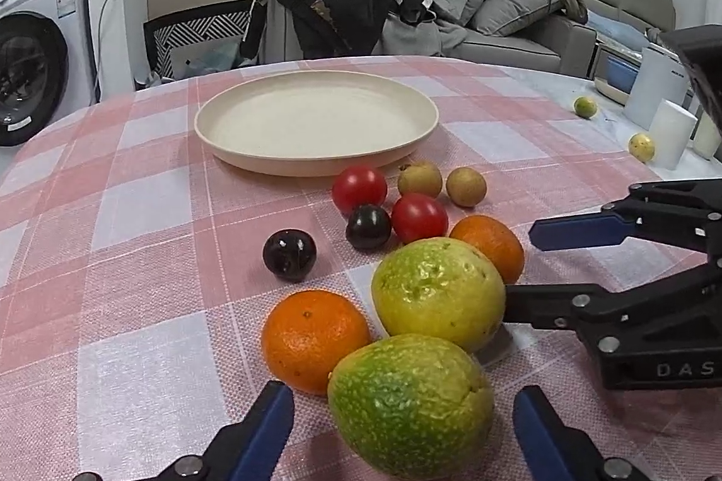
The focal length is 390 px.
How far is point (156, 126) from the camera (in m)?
0.296
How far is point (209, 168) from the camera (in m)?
0.247
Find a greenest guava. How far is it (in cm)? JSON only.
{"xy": [412, 406], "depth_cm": 10.2}
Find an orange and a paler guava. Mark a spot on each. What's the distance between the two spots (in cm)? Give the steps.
Orange: at (314, 339), depth ≈ 12.8 cm
Paler guava: at (437, 292), depth ≈ 13.5 cm
Difference across the image ≈ 4.5 cm
Depth difference = 13.5 − 12.8 = 0.7 cm
Total distance = √(difference across the image² + depth difference²) = √(4.5² + 0.7²) = 4.6 cm
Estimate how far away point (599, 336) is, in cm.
12.1
